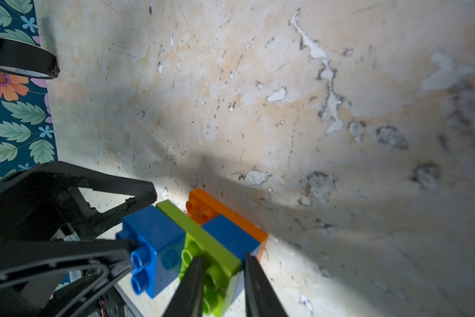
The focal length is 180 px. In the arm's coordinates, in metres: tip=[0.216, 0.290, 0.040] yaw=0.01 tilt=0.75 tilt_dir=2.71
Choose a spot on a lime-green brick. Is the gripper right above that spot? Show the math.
Lime-green brick: pixel (223, 264)
Spot straight below the gripper: (219, 266)
Error right in the picture ≈ 0.007 m
Error up in the picture ≈ 0.008 m
Picture right, in the arm's axes = (cos(yaw), sin(yaw)) = (cos(0.01), sin(0.01)) = (1.000, 0.010)
Picture up, in the arm's axes = (-sin(yaw), cos(yaw)) = (-0.010, 1.000)
Move = error right * picture right + error up * picture up = 0.007 * (1.000, 0.010) + 0.008 * (-0.010, 1.000) = (0.007, 0.008) m
Target = tip + move = (0.216, 0.290) + (0.007, 0.008) = (0.223, 0.298) m
Length of the move = sqrt(0.007^2 + 0.008^2) = 0.011 m
Lined up (within 0.02 m)? 0.011 < 0.02, so yes
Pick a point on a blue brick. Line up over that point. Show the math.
Blue brick: pixel (157, 234)
Spot straight below the gripper: (219, 266)
Error right in the picture ≈ -0.027 m
Error up in the picture ≈ 0.014 m
Picture right, in the arm's axes = (cos(yaw), sin(yaw)) = (cos(0.01), sin(0.01)) = (1.000, 0.010)
Picture up, in the arm's axes = (-sin(yaw), cos(yaw)) = (-0.010, 1.000)
Move = error right * picture right + error up * picture up = -0.027 * (1.000, 0.010) + 0.014 * (-0.010, 1.000) = (-0.027, 0.014) m
Target = tip + move = (0.216, 0.290) + (-0.027, 0.014) = (0.189, 0.304) m
Length of the move = sqrt((-0.027)^2 + 0.014^2) = 0.030 m
Lined up already (within 0.02 m)? 0.030 >= 0.02, so no
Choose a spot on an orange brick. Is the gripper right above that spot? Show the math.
Orange brick: pixel (204, 208)
Spot straight below the gripper: (219, 266)
Error right in the picture ≈ -0.030 m
Error up in the picture ≈ 0.015 m
Picture right, in the arm's axes = (cos(yaw), sin(yaw)) = (cos(0.01), sin(0.01)) = (1.000, 0.010)
Picture up, in the arm's axes = (-sin(yaw), cos(yaw)) = (-0.010, 1.000)
Move = error right * picture right + error up * picture up = -0.030 * (1.000, 0.010) + 0.015 * (-0.010, 1.000) = (-0.030, 0.015) m
Target = tip + move = (0.216, 0.290) + (-0.030, 0.015) = (0.186, 0.305) m
Length of the move = sqrt((-0.030)^2 + 0.015^2) = 0.034 m
Lined up (within 0.02 m)? 0.034 >= 0.02, so no
